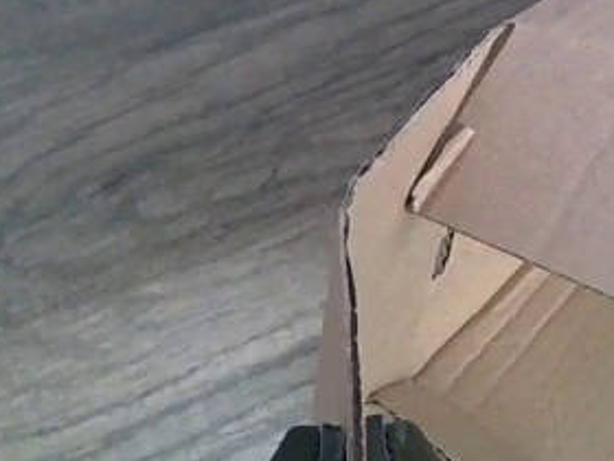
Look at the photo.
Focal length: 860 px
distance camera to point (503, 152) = 13 cm
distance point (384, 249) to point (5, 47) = 20 cm
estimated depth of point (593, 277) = 12 cm
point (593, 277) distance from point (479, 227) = 2 cm
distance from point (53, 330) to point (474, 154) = 18 cm
